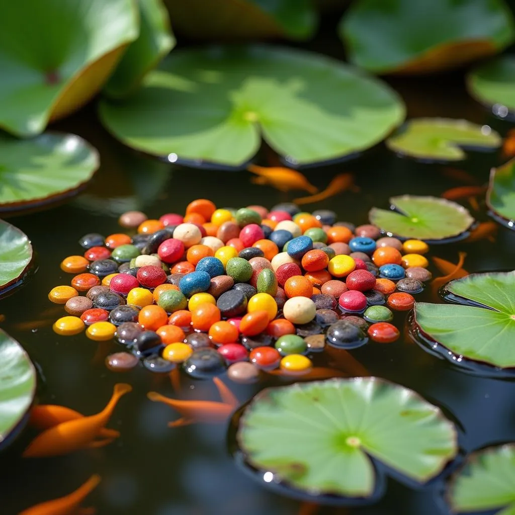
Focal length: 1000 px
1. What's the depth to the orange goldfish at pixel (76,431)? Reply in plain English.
Estimated at 33.3cm.
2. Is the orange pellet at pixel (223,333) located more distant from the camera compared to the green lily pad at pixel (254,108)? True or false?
false
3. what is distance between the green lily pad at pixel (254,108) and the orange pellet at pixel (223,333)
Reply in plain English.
Estimated: 20.8cm.
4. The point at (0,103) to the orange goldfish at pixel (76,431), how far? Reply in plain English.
I get 23.7cm.
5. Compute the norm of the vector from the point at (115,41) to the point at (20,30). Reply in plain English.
Looks like 5.9cm.
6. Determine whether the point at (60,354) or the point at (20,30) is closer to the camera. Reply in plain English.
Closer: the point at (60,354)
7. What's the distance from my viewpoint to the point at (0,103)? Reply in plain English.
Roughly 51.3cm from the viewpoint.
